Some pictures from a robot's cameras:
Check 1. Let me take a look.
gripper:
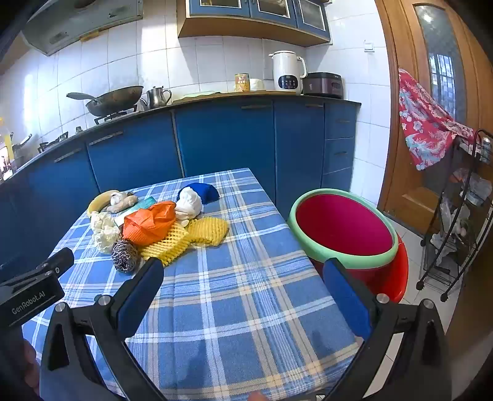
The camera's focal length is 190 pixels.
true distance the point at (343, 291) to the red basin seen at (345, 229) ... 44.1 cm
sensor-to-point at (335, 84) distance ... 105.5 cm
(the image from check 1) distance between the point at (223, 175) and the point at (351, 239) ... 40.8 cm
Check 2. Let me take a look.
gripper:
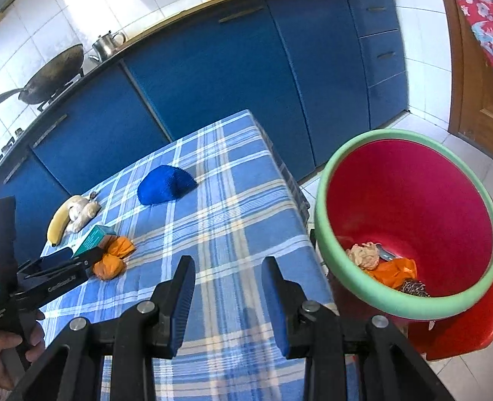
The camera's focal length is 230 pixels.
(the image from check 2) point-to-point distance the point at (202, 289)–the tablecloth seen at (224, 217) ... 8.5 cm
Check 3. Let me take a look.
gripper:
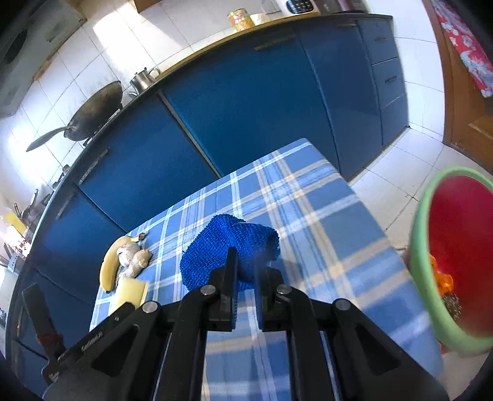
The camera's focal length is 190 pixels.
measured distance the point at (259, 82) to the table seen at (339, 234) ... 49.6 cm
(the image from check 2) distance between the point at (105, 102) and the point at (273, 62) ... 52.9 cm
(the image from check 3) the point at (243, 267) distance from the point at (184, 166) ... 48.1 cm
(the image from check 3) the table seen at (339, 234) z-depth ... 17.3 cm
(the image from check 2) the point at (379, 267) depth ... 37.9 cm
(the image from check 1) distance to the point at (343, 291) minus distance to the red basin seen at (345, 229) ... -38.0 cm
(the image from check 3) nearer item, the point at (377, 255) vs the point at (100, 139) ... the point at (377, 255)
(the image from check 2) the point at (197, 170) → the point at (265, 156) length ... 10.4 cm
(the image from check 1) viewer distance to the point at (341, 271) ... 8.5 cm
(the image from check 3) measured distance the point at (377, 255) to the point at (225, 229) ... 13.8 cm
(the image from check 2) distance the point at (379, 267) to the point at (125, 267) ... 42.5 cm
